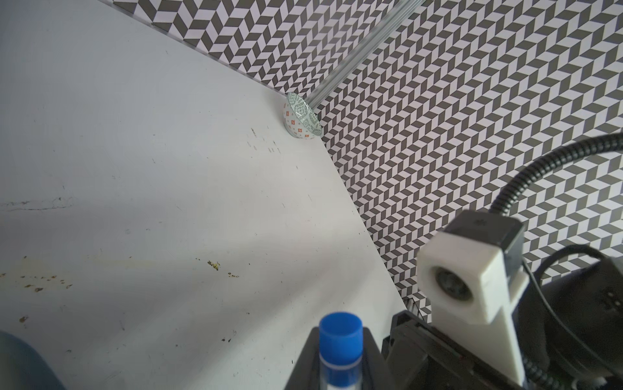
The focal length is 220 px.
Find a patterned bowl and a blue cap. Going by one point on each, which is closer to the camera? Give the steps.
Patterned bowl: at (295, 122), depth ≈ 51.3 cm
Blue cap: at (340, 327), depth ≈ 7.9 cm
Compare the depths: 7.9 < 51.3
Closer: blue cap
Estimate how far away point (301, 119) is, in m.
0.586
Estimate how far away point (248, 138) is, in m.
0.427
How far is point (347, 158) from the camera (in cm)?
73.6
